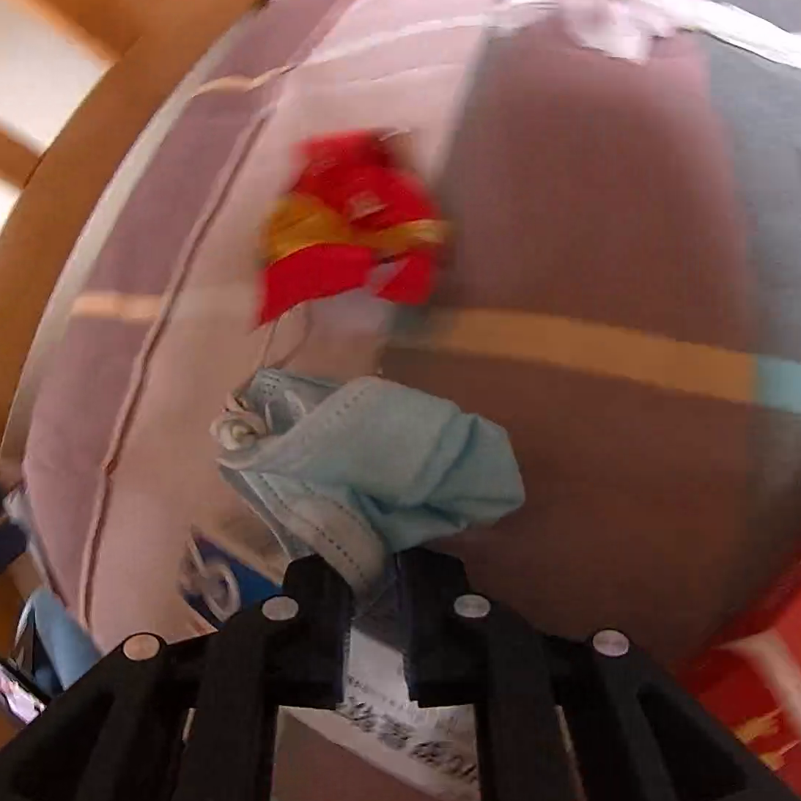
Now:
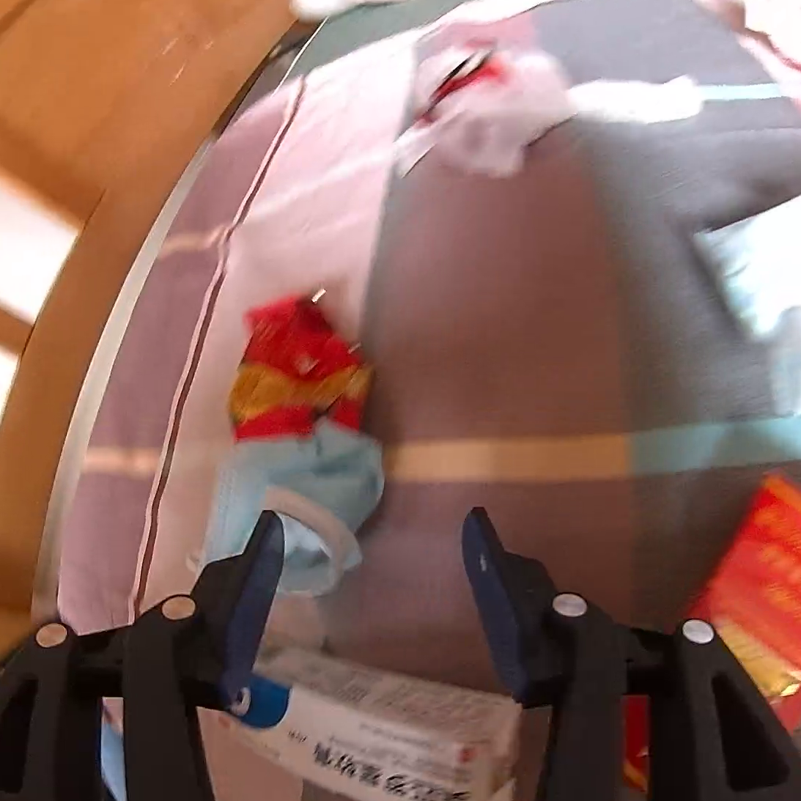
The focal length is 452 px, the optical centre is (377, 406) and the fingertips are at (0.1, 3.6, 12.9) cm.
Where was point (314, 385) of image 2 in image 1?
[371, 232]
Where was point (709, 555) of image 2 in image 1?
out of view
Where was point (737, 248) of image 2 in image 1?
out of view
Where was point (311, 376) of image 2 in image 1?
[368, 222]
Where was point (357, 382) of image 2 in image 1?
[425, 233]
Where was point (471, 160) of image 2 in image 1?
[588, 35]
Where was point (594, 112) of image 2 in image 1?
[724, 33]
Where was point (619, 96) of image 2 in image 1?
[750, 27]
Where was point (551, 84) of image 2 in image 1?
out of view
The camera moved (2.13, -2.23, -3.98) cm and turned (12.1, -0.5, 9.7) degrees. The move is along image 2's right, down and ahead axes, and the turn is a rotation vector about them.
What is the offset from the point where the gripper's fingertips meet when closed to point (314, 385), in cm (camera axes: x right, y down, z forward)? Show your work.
Match in image 1: (371, 232)
Lens distortion: too large to triangulate
Depth by eye: about 19.8 cm
Right of the camera = (x - centre x) * depth / focal length = (314 - 377) * 19.8 / 452 = -2.8 cm
Down from the camera = (y - centre y) * depth / focal length = (385 - 406) * 19.8 / 452 = -0.9 cm
Offset = (right, down, depth) - fingertips = (-2.8, -0.9, 19.8) - (0.1, 3.6, 12.9) = (-2.9, -4.5, 6.9) cm
Is that point where the fingertips would close? no
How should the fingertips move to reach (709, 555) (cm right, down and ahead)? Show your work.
Match in image 1: out of view, so can't triangulate
Depth by eye: about 11.0 cm
Right of the camera: about 10.7 cm
Down from the camera: about 4.8 cm
Offset = (right, down, depth) - fingertips = (10.7, 4.8, 11.0) - (0.1, 3.6, 12.9) = (10.6, 1.2, -1.9) cm
Is that point where the fingertips would close? no
